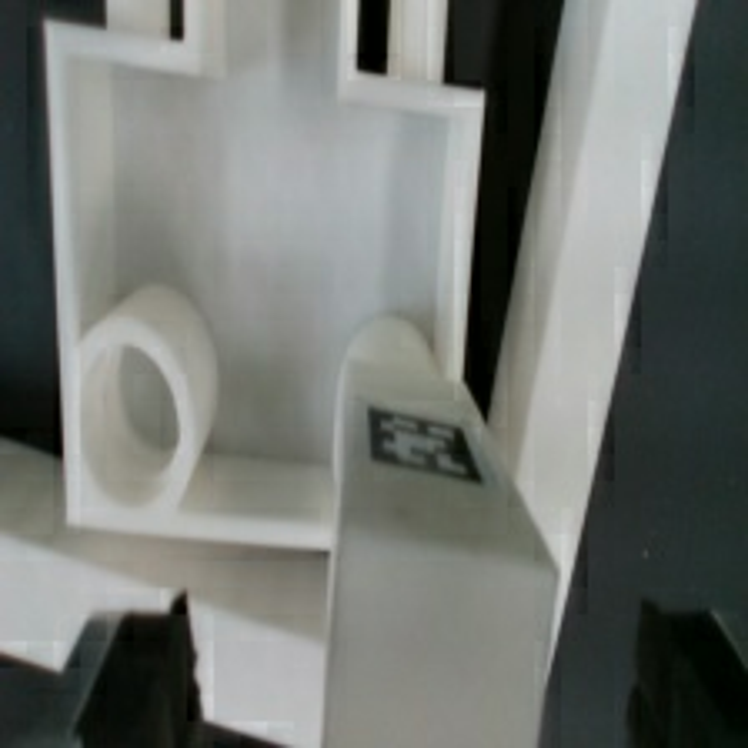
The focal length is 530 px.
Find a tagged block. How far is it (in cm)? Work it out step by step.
Location: (429, 535)
Edges: (339, 550), (553, 562)
Size in pixels = √((553 - 339)² + (562 - 550)²) = 214 px
Real size ≈ 2.9 cm
Depth = focal length · real size / size in pixels = 530 · 2.9 / 214 = 7.2 cm
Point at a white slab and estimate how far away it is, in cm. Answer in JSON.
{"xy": [268, 235], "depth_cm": 15.6}
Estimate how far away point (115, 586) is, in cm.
13.8
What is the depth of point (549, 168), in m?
0.15
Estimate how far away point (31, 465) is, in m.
0.15
